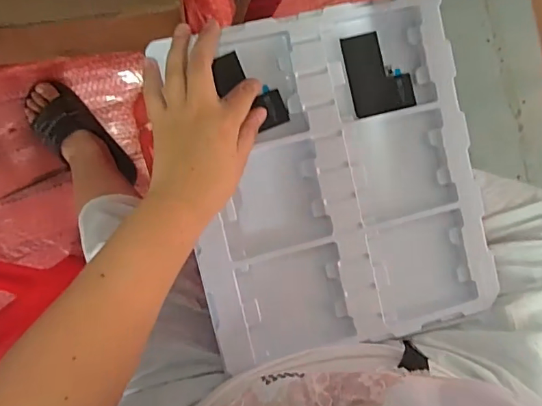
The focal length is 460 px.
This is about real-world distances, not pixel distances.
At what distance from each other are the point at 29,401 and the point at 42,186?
73.9 cm

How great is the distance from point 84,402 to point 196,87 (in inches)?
9.01

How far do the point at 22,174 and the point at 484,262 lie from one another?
839mm

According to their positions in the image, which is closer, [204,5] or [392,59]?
[392,59]

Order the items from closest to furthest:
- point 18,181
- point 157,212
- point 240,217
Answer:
1. point 157,212
2. point 240,217
3. point 18,181

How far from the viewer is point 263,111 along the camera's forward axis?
41.5cm

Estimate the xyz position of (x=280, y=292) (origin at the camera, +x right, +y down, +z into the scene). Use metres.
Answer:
(0.009, 0.084, 0.446)

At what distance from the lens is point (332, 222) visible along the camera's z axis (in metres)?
0.439

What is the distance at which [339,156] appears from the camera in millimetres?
435

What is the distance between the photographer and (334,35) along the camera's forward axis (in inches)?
16.87

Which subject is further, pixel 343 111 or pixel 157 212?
pixel 343 111

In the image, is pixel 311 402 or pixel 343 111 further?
pixel 343 111

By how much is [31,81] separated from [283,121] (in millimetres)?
656

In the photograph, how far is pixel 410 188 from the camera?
46.2cm

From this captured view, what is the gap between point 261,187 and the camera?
1.424 feet

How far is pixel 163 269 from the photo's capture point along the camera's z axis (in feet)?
1.102

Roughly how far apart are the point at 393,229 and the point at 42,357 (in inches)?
12.66

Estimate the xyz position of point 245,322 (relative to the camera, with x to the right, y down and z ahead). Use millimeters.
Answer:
(-24, 110, 434)

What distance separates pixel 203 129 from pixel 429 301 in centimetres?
28.6

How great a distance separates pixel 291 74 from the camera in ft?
1.392

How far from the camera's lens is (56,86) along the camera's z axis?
85.2 centimetres

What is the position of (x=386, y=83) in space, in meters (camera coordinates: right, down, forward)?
(0.112, -0.116, 0.448)

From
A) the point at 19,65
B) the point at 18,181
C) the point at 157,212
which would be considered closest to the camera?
the point at 157,212
